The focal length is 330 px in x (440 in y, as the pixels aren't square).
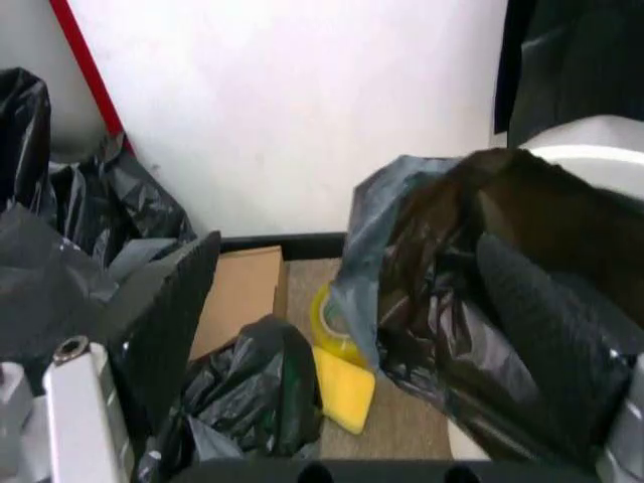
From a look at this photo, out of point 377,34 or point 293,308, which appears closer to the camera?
point 377,34

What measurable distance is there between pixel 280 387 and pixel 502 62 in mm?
435

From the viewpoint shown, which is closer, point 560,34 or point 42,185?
point 560,34

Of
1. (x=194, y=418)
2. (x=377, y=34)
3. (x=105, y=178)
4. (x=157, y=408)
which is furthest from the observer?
(x=105, y=178)

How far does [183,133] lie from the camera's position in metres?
0.558

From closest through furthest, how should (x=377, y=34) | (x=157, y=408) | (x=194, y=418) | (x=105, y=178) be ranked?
(x=157, y=408), (x=194, y=418), (x=377, y=34), (x=105, y=178)

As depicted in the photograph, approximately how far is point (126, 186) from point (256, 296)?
256mm

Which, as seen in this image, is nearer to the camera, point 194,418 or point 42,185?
point 194,418

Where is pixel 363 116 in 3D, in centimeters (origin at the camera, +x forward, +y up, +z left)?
(50.5, 14.7, -6.8)

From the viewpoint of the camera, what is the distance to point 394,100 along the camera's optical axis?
487mm

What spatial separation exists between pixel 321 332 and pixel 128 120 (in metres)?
0.428

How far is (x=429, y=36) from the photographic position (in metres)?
0.438

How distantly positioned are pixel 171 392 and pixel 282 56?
17.77 inches

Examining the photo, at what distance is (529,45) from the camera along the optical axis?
1.305 ft

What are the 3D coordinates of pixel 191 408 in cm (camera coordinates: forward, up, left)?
(37.4, -14.3, 14.8)

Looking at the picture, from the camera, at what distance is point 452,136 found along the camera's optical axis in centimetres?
50.5

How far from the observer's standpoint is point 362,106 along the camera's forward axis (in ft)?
1.634

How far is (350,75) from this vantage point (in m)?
0.477

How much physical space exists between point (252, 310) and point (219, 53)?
0.307m

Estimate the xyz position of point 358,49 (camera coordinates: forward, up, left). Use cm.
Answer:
(45.7, 20.3, -5.4)

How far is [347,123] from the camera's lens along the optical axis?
1.689 ft

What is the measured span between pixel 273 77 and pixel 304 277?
11.25 inches

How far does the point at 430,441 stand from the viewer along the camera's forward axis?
458 mm
